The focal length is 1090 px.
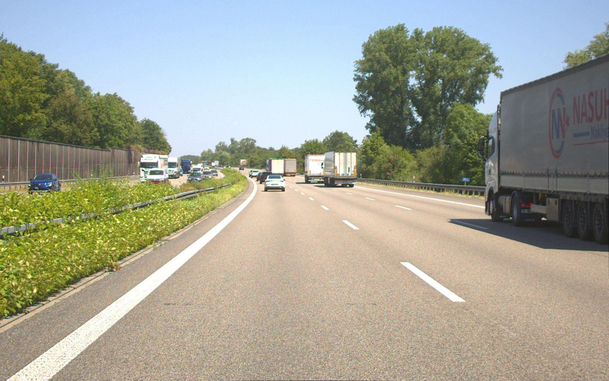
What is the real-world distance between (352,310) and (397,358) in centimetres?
332

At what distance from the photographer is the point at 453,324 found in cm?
1122

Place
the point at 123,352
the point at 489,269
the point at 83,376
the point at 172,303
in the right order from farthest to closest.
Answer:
1. the point at 489,269
2. the point at 172,303
3. the point at 123,352
4. the point at 83,376

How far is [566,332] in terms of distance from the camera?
34.7 feet

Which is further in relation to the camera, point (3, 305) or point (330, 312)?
point (330, 312)

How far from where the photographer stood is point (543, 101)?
29.9m

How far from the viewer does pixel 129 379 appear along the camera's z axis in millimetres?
8102

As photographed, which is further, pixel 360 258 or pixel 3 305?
pixel 360 258

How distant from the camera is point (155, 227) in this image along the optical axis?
81.8ft

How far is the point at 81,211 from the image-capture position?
21.5 metres

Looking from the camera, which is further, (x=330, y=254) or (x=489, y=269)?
(x=330, y=254)

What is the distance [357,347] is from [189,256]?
423 inches

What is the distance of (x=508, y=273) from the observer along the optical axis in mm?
17142

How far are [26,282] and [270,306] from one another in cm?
281

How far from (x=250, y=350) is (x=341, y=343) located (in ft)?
3.09

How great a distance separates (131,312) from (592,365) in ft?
17.6

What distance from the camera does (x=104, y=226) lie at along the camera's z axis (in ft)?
70.9

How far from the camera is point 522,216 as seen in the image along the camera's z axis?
33.2 m

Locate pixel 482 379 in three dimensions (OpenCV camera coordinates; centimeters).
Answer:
(136, 145, 820)

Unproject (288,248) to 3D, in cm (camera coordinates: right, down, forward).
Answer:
(-30, 128, 2259)

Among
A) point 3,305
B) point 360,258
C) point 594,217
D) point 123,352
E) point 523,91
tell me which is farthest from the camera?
point 523,91

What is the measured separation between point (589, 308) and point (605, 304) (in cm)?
43

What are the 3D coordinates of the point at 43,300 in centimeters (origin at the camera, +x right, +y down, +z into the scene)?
(-303, 132, 1274)
